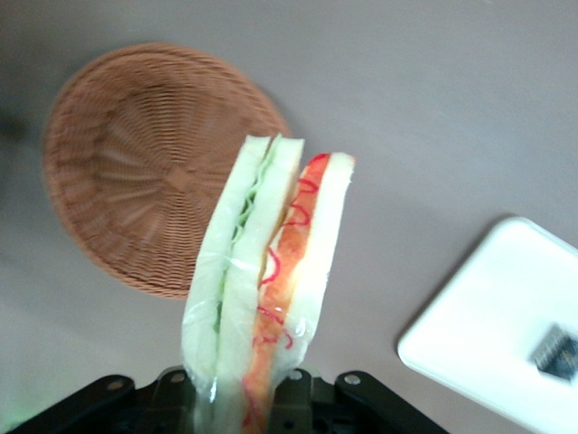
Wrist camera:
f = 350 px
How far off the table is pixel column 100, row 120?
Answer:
1.8 cm
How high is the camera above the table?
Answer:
43.7 cm
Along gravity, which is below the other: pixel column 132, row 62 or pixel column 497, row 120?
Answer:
pixel column 497, row 120
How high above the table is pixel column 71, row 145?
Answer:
3.8 cm
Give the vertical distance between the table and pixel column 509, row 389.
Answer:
0.0 cm
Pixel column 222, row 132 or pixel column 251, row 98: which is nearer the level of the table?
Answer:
pixel column 222, row 132
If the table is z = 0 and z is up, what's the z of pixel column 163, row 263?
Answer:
2.2 cm
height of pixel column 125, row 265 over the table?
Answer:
4.0 cm
